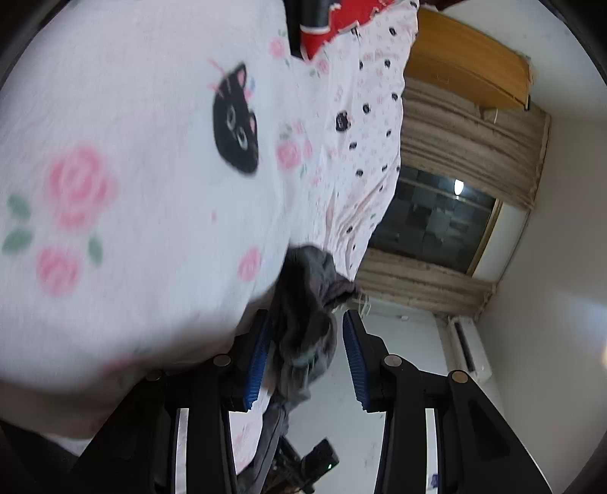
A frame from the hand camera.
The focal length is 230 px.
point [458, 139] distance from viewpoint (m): 1.56
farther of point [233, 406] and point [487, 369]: point [487, 369]
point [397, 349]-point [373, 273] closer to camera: point [397, 349]
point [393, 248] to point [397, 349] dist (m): 1.05
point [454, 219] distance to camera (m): 2.03
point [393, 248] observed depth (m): 2.33
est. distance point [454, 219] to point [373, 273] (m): 1.05
